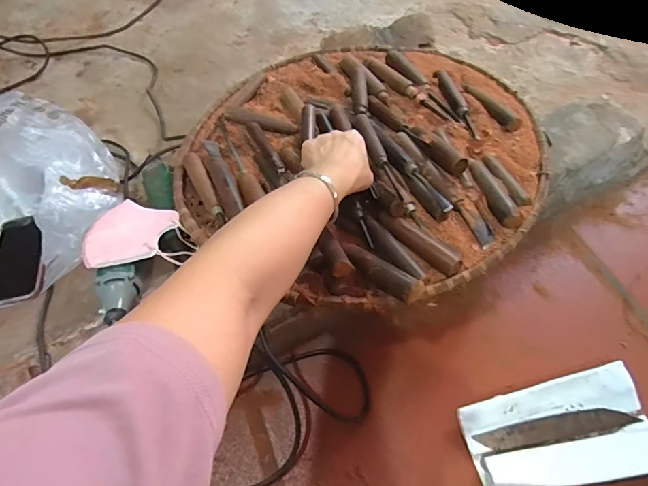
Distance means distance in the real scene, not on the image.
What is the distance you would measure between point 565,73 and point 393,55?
12.73 inches

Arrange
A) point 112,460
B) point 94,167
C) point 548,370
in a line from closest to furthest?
point 112,460, point 548,370, point 94,167

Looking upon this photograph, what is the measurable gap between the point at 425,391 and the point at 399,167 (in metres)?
0.286

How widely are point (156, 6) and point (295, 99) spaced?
661 millimetres

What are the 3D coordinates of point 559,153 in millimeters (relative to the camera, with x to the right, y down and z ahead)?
(324, -123, 579)

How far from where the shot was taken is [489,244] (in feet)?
1.634

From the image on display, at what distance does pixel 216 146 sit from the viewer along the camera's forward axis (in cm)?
63.3

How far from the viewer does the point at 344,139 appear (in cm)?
49.4

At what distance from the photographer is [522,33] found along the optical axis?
84.8 cm

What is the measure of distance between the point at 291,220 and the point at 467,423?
0.343 m

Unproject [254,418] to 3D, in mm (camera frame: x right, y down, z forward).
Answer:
(-89, 227, 543)

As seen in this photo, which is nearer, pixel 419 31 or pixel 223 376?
pixel 223 376

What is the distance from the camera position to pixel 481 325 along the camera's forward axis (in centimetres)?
57.0

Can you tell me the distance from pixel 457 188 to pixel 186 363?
44.1 centimetres

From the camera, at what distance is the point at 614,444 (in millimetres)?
471

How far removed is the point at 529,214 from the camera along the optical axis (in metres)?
0.513

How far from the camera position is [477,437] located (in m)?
0.490

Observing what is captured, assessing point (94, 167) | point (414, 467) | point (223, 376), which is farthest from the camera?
point (94, 167)

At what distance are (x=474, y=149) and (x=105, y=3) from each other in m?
1.067

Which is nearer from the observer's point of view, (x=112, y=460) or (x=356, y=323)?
(x=112, y=460)

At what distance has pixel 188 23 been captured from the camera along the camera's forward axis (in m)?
1.002

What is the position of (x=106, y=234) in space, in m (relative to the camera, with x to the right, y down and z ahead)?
(-0.281, -0.011, 0.544)

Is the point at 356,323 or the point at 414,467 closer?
the point at 414,467
